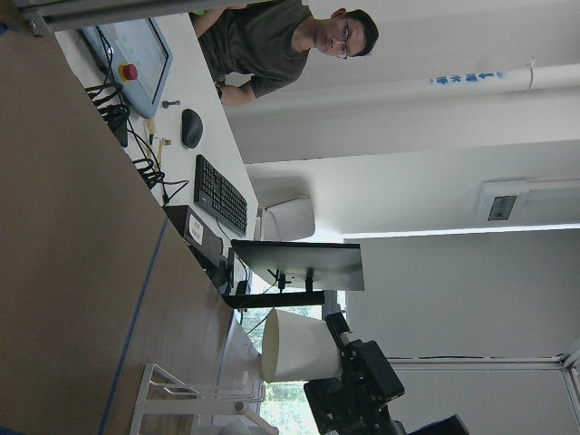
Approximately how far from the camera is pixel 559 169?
2311 mm

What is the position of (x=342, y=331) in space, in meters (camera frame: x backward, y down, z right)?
(-0.505, 0.133, 0.062)

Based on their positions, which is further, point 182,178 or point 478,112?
point 478,112

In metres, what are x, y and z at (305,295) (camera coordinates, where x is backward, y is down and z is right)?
(-1.207, 0.218, 0.044)

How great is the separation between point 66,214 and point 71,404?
23.3cm

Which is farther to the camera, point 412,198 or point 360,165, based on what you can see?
point 412,198

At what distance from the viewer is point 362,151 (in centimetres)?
232.6

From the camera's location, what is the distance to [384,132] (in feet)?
7.73

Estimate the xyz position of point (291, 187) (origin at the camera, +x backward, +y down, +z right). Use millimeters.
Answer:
(-2557, -199, 6)

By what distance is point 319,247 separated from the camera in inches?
38.86

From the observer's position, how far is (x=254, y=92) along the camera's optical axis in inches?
76.29

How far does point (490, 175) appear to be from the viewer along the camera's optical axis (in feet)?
7.82

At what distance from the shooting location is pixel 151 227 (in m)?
0.72

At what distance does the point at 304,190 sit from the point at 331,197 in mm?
179

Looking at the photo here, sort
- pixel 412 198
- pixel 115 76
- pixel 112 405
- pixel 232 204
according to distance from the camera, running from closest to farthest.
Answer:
pixel 112 405, pixel 115 76, pixel 232 204, pixel 412 198

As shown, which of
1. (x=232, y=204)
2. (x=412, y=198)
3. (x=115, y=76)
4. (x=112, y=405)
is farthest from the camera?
(x=412, y=198)

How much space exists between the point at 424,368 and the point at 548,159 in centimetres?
159.9

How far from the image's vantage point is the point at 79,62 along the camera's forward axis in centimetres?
71.1

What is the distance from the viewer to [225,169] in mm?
1427

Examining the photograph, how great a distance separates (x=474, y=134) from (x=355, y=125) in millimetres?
636

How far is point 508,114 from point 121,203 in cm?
223.6

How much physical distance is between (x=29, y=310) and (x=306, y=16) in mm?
1669
